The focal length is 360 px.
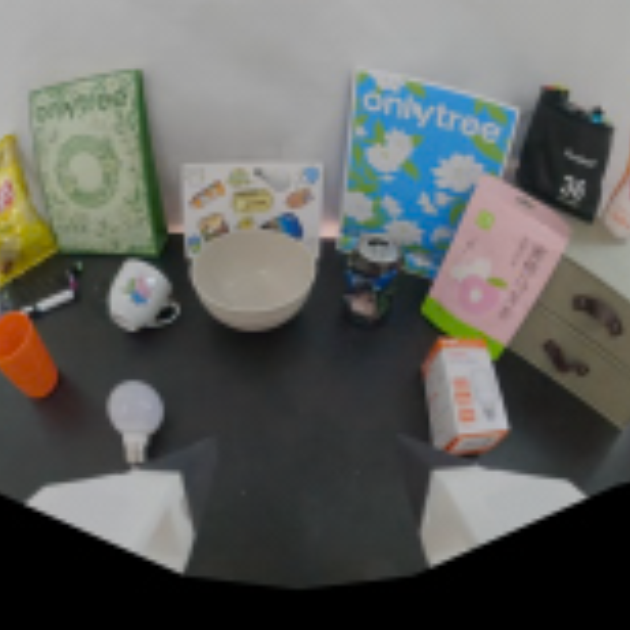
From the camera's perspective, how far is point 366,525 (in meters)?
0.298

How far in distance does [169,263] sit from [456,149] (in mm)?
440

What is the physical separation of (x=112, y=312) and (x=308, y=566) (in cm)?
35.7

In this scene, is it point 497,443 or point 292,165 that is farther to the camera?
point 292,165

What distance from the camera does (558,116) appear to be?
322 mm

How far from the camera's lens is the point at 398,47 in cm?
34.6

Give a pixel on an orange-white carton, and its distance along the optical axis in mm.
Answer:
(464, 398), 327 mm

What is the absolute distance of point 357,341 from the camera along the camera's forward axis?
0.448m

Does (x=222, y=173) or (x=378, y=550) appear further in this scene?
(x=222, y=173)

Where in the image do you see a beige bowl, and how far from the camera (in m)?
(255,280), 0.485 m

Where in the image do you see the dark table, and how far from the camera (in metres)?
(300, 402), 0.386 metres

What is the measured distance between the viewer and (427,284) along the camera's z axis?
1.730ft

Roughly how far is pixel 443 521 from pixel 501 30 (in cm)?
53.4

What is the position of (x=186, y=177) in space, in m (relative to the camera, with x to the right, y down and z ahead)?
(-0.186, -0.195, 0.466)

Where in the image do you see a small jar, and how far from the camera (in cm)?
(374, 280), 40.6 cm

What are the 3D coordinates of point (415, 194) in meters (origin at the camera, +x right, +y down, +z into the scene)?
(0.136, -0.158, 0.446)

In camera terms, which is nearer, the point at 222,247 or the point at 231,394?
the point at 231,394

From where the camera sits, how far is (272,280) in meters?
0.483

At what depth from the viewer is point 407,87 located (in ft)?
1.141

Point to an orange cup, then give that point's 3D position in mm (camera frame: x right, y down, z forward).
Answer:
(22, 353), at (-306, 54, 282)

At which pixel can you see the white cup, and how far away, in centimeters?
[141,296], 38.7 centimeters

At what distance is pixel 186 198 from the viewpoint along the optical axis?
0.479m

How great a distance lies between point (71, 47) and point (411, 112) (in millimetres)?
476
